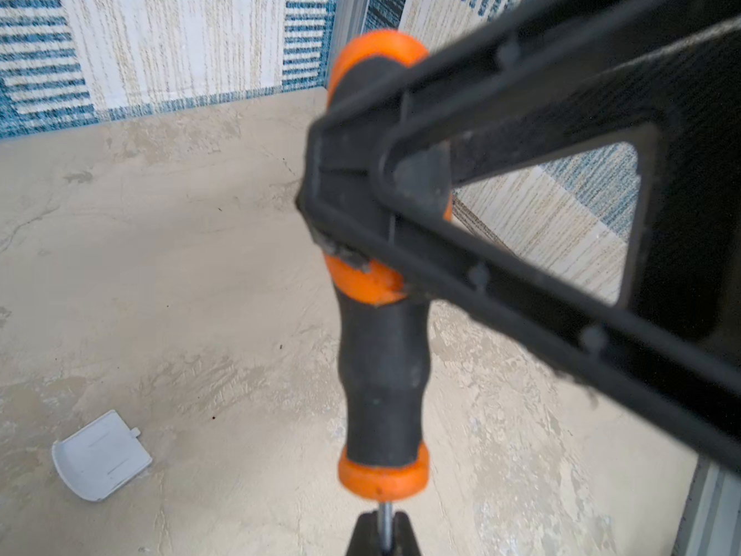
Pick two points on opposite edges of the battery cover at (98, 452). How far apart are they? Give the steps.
True size ≈ 4.9 cm
Edge pixels: (84, 427), (119, 488)
Apparent size = √((119 - 84)² + (488 - 427)²) = 70 px
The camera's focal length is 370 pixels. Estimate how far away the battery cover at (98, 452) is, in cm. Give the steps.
Distance from the camera = focal length × true size / apparent size = 370 × 4.9 / 70 = 25.9 cm
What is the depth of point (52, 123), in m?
0.41
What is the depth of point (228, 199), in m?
0.42
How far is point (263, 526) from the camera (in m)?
0.27
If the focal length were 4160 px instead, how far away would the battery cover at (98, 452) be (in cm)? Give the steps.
Distance from the camera = focal length × true size / apparent size = 4160 × 4.9 / 70 = 291.2 cm
